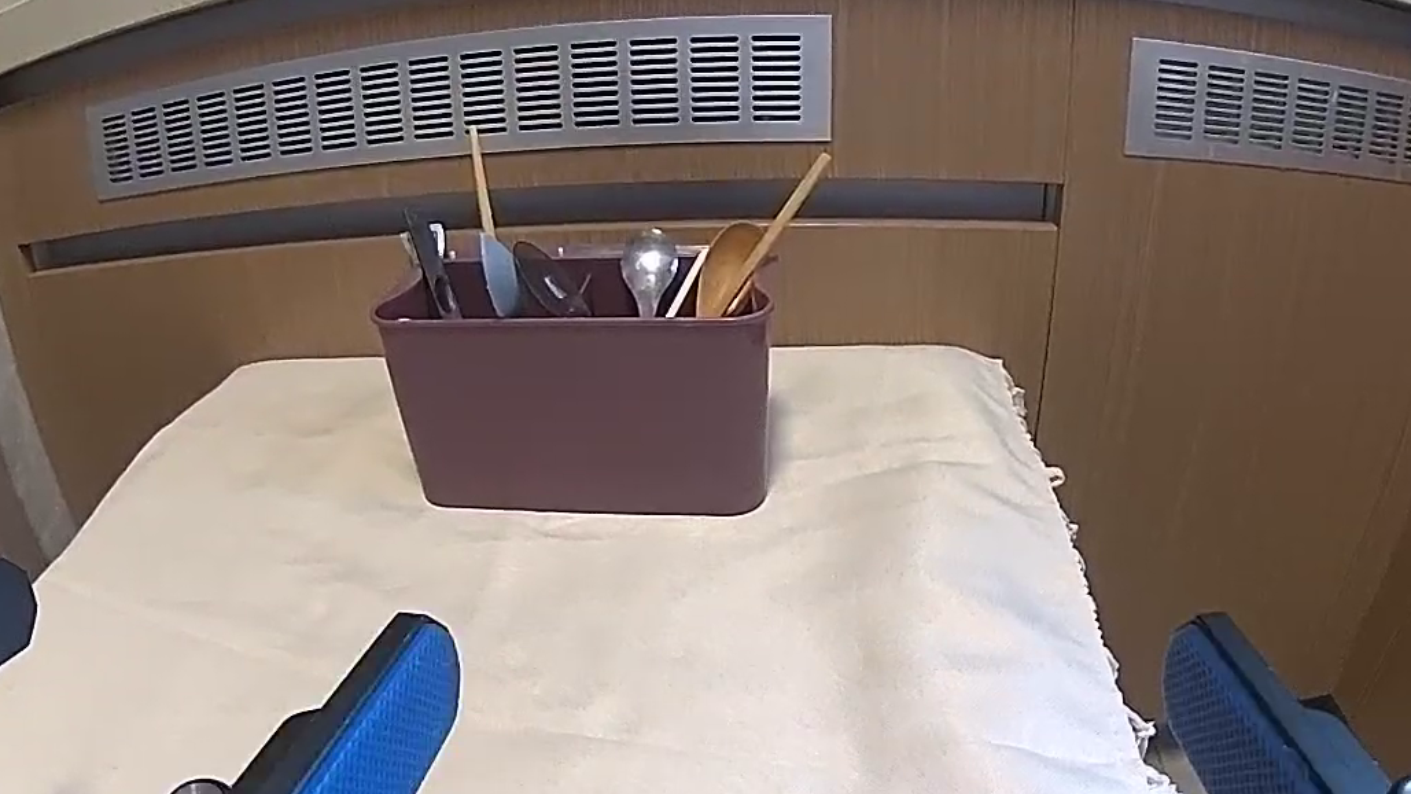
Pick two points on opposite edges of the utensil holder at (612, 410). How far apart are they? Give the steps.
Actual size ≈ 12.7 cm
Opposite edges: (567, 511), (573, 256)
Apparent size = √((573 − 567)² + (511 − 256)²) = 255 px
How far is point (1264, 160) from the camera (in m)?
0.512
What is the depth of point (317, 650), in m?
0.297
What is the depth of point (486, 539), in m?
0.373
